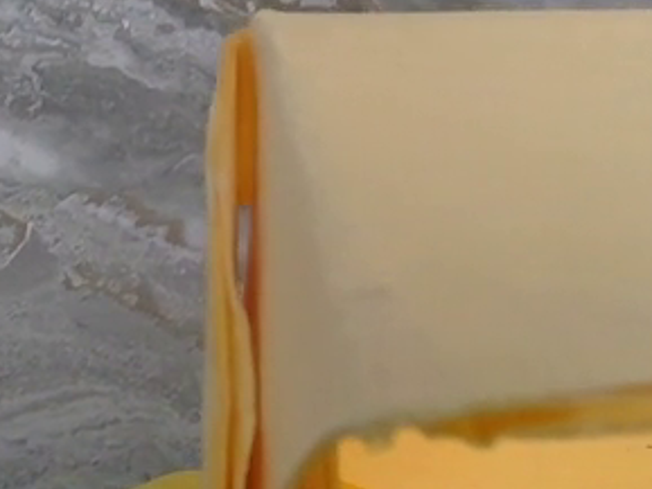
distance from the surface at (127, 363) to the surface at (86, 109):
7 centimeters
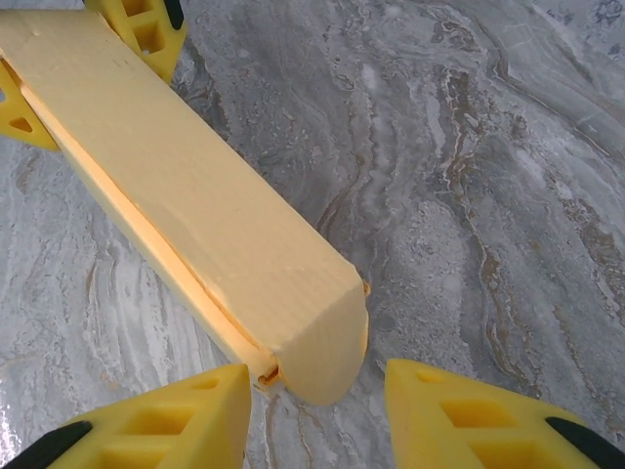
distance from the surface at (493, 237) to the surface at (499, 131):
11 centimeters
